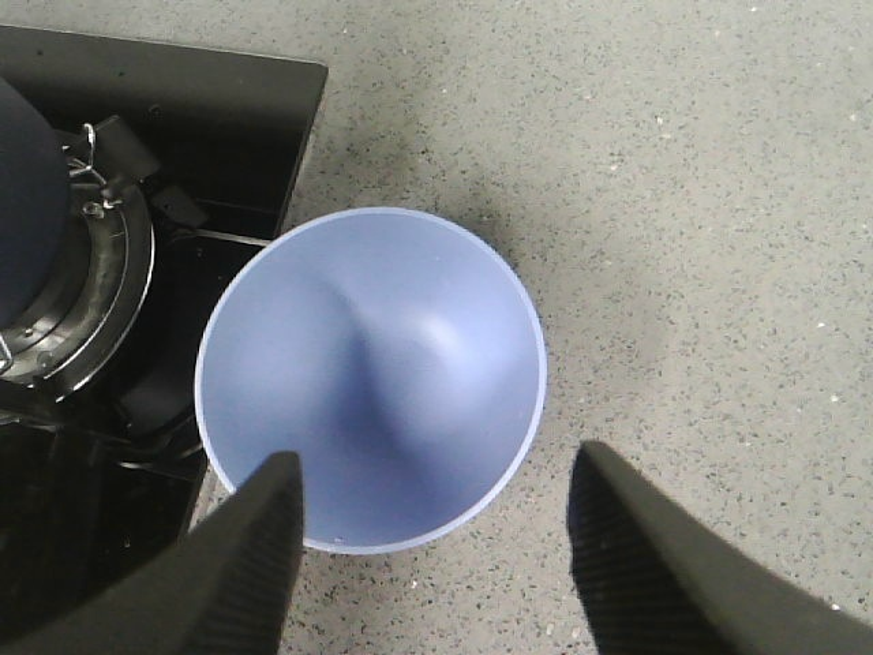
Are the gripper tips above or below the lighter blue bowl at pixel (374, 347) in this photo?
below
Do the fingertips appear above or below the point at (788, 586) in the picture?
above
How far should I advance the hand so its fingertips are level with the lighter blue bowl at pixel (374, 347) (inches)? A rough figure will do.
9
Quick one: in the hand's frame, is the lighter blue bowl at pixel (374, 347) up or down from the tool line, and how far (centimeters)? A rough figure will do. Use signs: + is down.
7
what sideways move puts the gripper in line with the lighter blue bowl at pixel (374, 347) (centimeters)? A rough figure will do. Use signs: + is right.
-3
